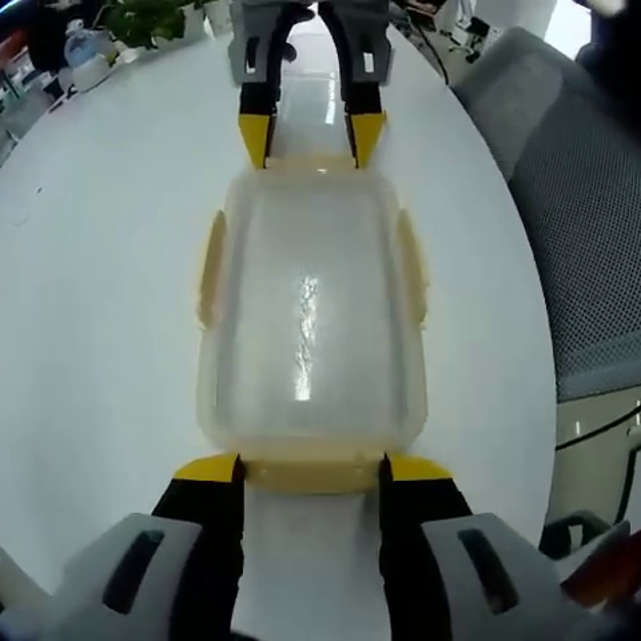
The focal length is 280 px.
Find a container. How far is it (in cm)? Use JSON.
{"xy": [311, 310], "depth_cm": 14.1}
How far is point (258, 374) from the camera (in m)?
0.132
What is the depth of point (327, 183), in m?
0.169
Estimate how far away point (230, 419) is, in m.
0.126
